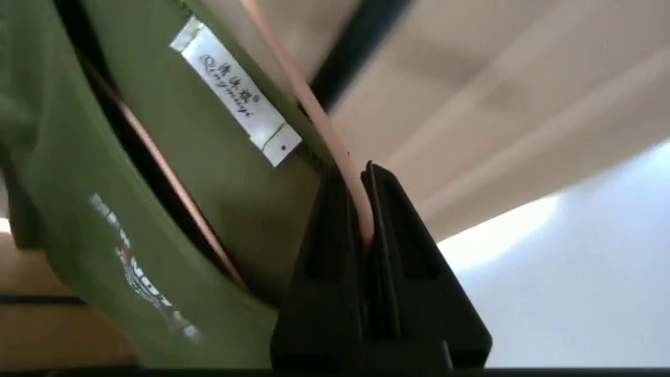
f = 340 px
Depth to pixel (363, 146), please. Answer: 70 cm
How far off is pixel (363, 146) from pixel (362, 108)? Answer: 12 cm
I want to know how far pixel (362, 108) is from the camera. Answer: 59 cm
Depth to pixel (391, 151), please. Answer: 72 cm
